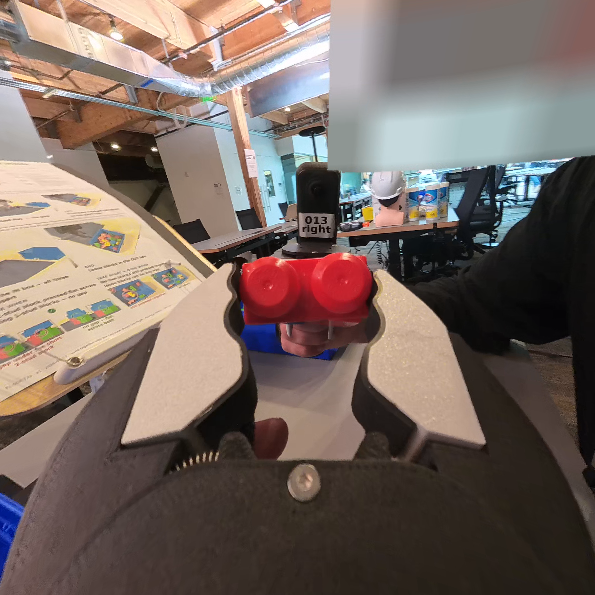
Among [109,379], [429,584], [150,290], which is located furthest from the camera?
[150,290]

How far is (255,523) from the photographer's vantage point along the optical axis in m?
0.045

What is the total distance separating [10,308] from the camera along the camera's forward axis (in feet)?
0.971

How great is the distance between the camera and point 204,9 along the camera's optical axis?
342.2 cm

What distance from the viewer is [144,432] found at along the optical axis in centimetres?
6.2

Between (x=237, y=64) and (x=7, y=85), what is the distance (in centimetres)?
280.9

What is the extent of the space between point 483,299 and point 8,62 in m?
4.241

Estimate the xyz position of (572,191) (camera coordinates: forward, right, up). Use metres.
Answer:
(0.276, 0.295, 0.114)

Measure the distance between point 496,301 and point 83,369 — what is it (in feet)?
1.680

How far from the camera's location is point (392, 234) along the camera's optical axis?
174.8 centimetres

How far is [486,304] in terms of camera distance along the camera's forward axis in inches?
15.06

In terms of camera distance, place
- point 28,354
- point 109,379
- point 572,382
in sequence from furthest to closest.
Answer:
point 572,382
point 28,354
point 109,379

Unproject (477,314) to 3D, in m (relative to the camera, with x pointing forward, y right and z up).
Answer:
(0.393, 0.270, -0.025)

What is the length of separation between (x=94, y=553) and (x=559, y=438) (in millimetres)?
418

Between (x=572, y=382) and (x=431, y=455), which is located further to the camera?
(x=572, y=382)

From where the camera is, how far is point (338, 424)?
0.365 meters

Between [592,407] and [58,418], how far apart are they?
2.458 ft

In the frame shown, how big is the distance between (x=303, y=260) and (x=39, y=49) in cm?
393.4

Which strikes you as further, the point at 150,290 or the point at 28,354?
the point at 150,290

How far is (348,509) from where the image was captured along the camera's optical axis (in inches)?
1.80

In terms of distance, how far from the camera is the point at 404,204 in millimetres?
1762

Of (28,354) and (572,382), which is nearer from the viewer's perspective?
(28,354)

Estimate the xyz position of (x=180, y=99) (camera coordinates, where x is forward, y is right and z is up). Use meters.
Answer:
(4.524, -1.924, 3.298)
